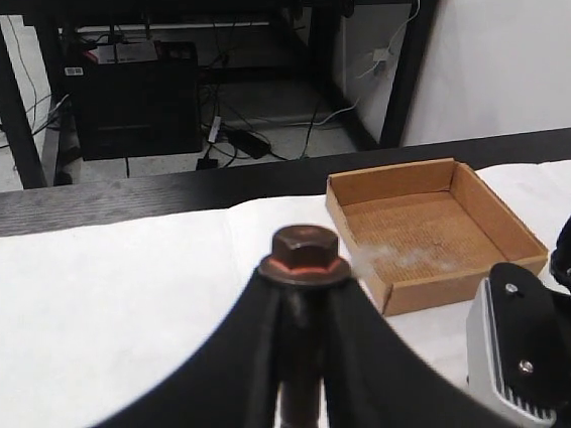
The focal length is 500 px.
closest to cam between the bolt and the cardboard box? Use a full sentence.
Of the bolt and the cardboard box, the shallower in depth is the bolt.
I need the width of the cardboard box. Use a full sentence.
The cardboard box is approximately 17.0 centimeters in width.
